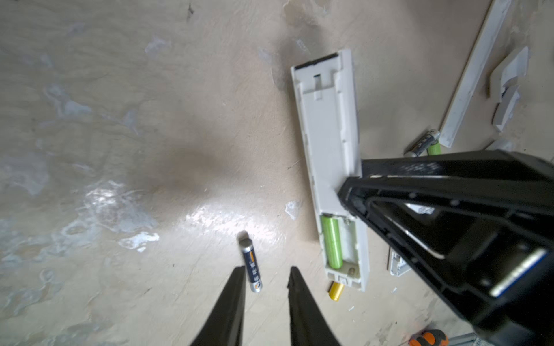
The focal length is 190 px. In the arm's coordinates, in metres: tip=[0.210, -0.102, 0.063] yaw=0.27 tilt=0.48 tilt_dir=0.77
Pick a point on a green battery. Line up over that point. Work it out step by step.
Green battery: at (329, 222)
Where the gripper would land: (234, 225)
Offset right in the image ≈ 0.062 m
Offset up in the image ≈ 0.003 m
Image right, in the arm's axes = (cos(yaw), sin(yaw)) = (cos(0.27), sin(0.27)) = (0.964, 0.267)
Image up, in the arm's axes = (-sin(yaw), cos(yaw)) = (-0.267, 0.964)
Move = offset right × image right + offset up × image up = 0.062 × (0.964, 0.267) + 0.003 × (-0.267, 0.964) = (0.059, 0.019) m
New position = tip + move = (0.210, -0.102) + (0.059, 0.019) = (0.269, -0.083) m
Distance to move = √(0.059² + 0.019²) = 0.062 m
Already lined up (within 0.02 m)? 0.062 ≥ 0.02, so no
